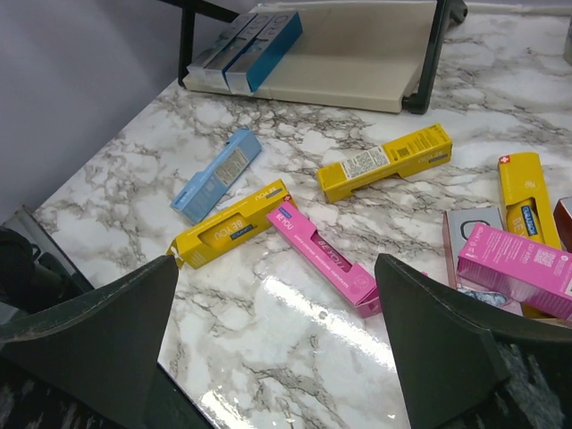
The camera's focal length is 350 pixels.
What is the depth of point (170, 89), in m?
0.780
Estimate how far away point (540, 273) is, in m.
0.258
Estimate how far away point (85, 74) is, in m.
0.691
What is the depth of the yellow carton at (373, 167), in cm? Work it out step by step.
Real span ~ 15.8 cm
Endpoints: (322, 187), (451, 139)
Apparent span = sqrt((451 - 322)**2 + (187 - 139)**2) = 138 px
Distance = focal length * real span / apparent span = 350 * 15.8 / 138 = 40.1 cm
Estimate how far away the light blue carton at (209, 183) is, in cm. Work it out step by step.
Real span ~ 15.9 cm
Endpoints: (184, 214), (252, 132)
Apparent span = sqrt((252 - 184)**2 + (214 - 132)**2) = 107 px
Distance = focal length * real span / apparent span = 350 * 15.9 / 107 = 52.0 cm
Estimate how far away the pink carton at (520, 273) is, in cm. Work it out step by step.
Real span ~ 4.8 cm
Endpoints: (511, 297), (533, 242)
Apparent span = sqrt((533 - 511)**2 + (297 - 242)**2) = 59 px
Distance = focal length * real span / apparent span = 350 * 4.8 / 59 = 28.5 cm
